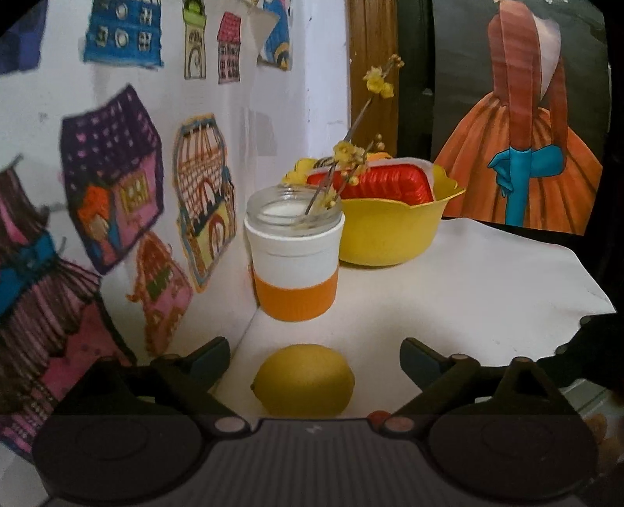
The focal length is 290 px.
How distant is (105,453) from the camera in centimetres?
3.7

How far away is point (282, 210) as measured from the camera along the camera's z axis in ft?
0.774

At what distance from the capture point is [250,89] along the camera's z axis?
216mm

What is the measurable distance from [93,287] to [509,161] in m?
0.810

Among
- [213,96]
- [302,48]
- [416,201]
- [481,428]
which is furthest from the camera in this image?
[302,48]

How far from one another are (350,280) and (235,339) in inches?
5.80

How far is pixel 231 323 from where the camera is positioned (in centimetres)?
22.9

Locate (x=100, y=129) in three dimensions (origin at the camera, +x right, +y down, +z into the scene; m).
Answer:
(-0.078, -0.051, 0.074)

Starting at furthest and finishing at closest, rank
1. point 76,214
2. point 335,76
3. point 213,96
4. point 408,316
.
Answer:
point 335,76 → point 408,316 → point 213,96 → point 76,214

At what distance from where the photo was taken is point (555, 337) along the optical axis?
0.737ft

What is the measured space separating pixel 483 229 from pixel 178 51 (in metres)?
0.489

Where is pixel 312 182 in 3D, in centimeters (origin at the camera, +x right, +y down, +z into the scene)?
(-0.3, -11.4, 36.2)

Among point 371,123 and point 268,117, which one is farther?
point 371,123

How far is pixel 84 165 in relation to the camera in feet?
0.234

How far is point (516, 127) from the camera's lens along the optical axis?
52.4 cm

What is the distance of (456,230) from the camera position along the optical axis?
425 millimetres

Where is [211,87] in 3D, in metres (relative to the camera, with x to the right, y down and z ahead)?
(-0.070, -0.123, 0.157)

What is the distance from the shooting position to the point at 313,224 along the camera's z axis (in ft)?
0.743

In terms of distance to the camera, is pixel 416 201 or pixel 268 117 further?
pixel 416 201

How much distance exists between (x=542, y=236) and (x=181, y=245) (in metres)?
0.916

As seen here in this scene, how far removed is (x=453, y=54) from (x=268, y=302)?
0.666 m

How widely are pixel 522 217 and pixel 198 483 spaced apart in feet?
2.870

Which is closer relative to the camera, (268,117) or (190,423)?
(190,423)
